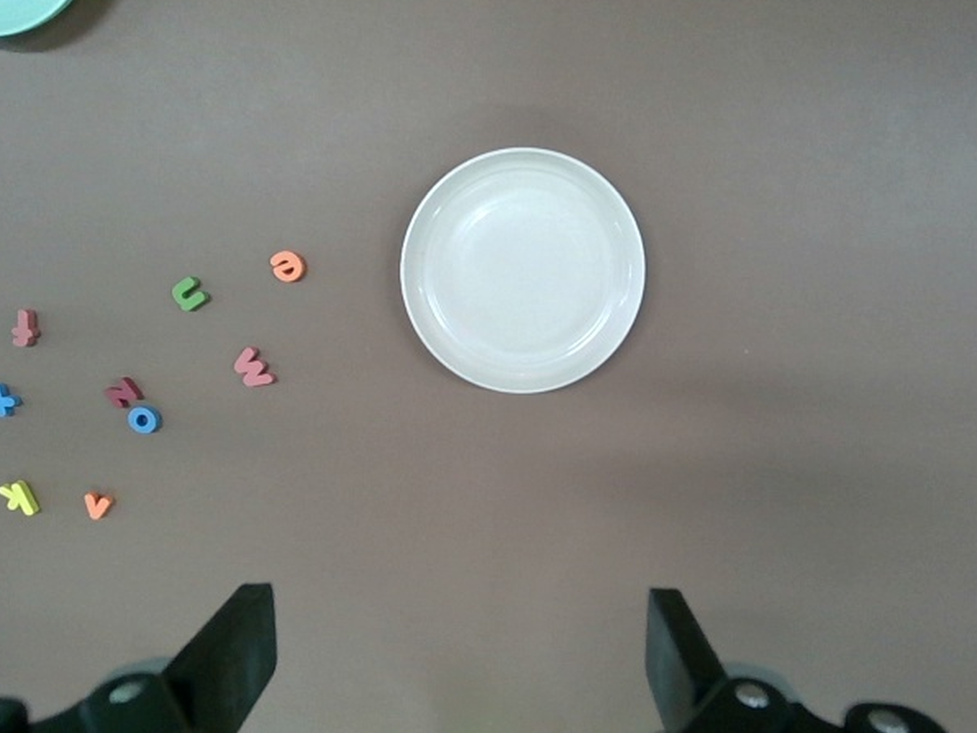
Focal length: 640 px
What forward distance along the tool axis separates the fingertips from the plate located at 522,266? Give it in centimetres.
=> 38.4 cm
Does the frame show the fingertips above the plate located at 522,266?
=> no
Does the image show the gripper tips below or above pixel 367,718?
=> above
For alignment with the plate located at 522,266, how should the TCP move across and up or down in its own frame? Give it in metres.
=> right by 0.025 m; up by 0.104 m
